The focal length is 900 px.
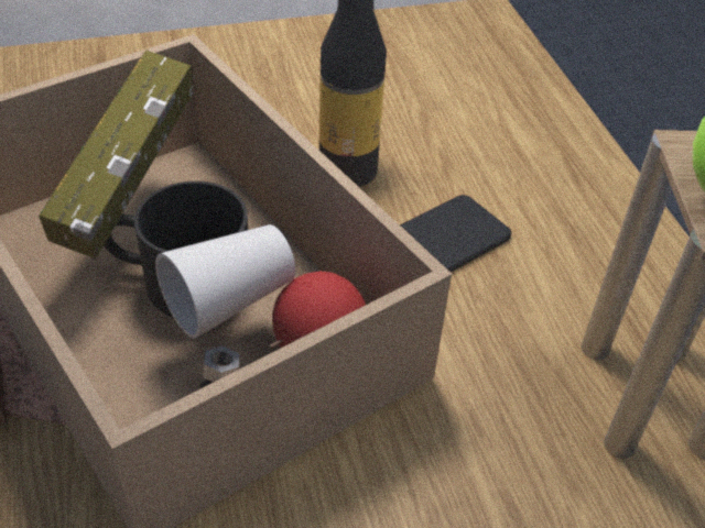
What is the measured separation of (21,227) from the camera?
82.3 centimetres

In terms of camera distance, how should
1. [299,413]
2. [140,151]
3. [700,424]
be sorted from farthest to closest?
[140,151], [700,424], [299,413]

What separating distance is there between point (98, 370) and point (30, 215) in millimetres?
205

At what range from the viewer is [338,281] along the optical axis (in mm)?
688

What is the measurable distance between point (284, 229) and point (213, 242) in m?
0.17

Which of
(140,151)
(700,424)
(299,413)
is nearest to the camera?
(299,413)

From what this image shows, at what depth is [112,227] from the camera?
2.394 feet

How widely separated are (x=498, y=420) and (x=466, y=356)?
6.6 cm

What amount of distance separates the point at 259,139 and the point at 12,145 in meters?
0.22

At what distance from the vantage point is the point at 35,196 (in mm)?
843

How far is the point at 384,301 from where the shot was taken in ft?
2.02

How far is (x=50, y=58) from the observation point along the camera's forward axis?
1.03 metres

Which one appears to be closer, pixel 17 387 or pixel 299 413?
pixel 299 413

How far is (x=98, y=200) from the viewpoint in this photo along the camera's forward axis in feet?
2.29

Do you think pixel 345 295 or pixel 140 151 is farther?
pixel 140 151

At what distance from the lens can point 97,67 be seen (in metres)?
0.80

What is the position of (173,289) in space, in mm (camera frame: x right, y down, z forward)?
(-138, 20, 694)

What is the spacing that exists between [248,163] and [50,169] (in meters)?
0.18

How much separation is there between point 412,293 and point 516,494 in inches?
6.68

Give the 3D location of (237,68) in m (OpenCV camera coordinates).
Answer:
(-0.132, -0.225, 1.031)

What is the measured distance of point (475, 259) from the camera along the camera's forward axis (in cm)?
82.3

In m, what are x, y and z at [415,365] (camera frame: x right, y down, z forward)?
(0.049, 0.078, 0.691)

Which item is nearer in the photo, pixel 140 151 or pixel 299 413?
pixel 299 413
